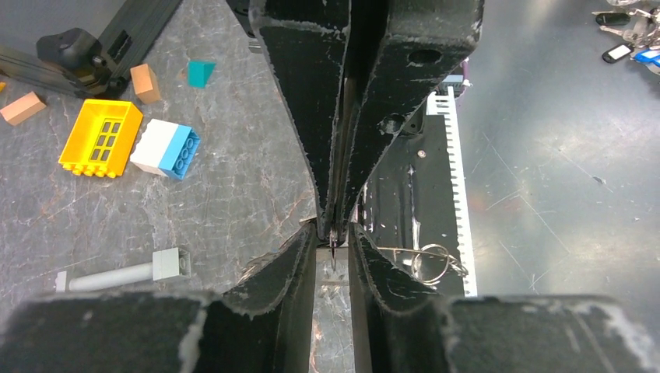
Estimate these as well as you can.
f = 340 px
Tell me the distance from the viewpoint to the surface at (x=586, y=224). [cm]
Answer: Its depth is about 40.2 cm.
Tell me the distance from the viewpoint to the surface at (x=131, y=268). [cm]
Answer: Its depth is about 37.6 cm.
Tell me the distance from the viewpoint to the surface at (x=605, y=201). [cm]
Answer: Its depth is about 41.2 cm.
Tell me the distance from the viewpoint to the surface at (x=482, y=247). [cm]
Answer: Its depth is about 39.5 cm.
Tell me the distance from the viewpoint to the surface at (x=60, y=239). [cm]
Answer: Its depth is about 41.3 cm.
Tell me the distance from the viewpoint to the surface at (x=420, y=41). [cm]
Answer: Its depth is about 7.3 cm.
